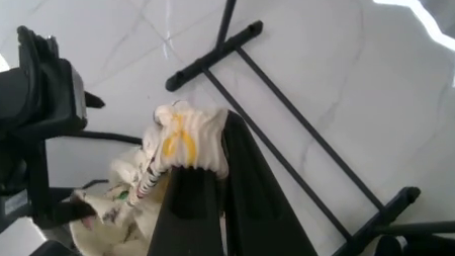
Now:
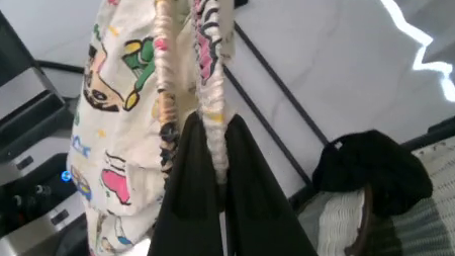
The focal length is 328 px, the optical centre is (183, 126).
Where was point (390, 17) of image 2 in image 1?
[424, 29]
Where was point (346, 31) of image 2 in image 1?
[374, 53]
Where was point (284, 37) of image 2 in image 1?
[306, 69]
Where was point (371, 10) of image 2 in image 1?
[401, 23]
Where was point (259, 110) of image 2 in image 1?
[286, 159]
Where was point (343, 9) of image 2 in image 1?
[368, 27]
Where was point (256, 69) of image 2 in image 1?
[278, 110]
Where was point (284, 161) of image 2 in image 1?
[321, 215]
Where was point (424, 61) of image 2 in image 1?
out of view
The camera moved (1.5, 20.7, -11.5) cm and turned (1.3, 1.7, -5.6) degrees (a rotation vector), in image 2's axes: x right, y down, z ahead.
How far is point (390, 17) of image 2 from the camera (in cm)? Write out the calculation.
Same point in image 1: (424, 29)
Lens distortion: too large to triangulate
Depth ≈ 130.2 cm
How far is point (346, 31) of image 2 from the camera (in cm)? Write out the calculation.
Same point in image 1: (374, 53)
Lens distortion: small
Without the rotation = (374, 53) rotated by (-1.3, -1.7, 5.6) degrees = (366, 80)
Disparity in y = 80 - 31 = 49 px
Pixels from centre = 80 - 126 = -46 px
Depth = (focal length · move down - pixels from centre · move ahead) / disparity = (328 · 20.7 - (-46) · (-11.5)) / 49 = (6789.6 - 529) / 49 = 6260.6 / 49 = 127.8 cm
